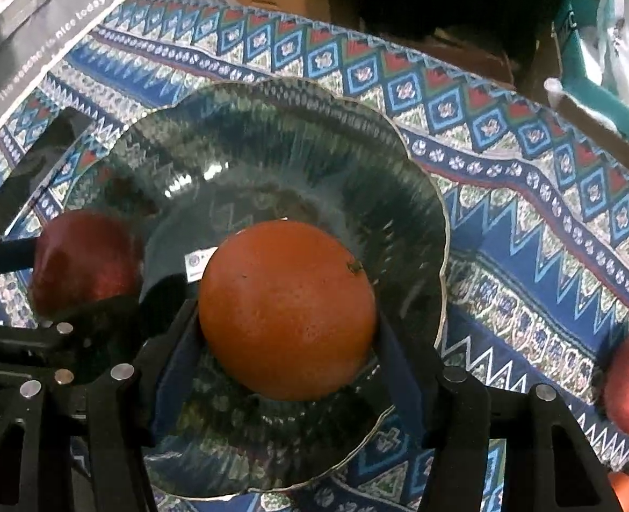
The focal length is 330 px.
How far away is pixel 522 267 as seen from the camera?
0.527 ft

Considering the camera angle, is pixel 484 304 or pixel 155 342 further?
pixel 484 304

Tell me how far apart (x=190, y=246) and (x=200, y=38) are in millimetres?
220

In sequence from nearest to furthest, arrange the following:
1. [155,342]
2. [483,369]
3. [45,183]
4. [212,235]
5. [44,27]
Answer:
1. [155,342]
2. [483,369]
3. [212,235]
4. [45,183]
5. [44,27]

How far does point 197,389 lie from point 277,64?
255mm

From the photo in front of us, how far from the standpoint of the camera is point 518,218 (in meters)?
0.16

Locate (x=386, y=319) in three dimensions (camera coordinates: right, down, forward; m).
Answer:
(0.024, 0.021, 0.107)

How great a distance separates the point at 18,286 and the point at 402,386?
0.988 feet

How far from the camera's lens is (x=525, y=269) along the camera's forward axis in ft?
0.53

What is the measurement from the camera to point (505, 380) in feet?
0.49

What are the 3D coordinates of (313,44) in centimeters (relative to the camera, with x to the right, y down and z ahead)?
(0.2, -17.7, 23.9)

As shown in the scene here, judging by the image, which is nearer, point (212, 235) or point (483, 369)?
point (483, 369)

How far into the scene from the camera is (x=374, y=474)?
13.3cm

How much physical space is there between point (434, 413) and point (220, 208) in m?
0.19

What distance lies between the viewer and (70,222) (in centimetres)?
13.2

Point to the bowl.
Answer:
(431, 211)

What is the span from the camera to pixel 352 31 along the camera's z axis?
23.9cm

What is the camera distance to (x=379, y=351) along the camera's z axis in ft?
0.36
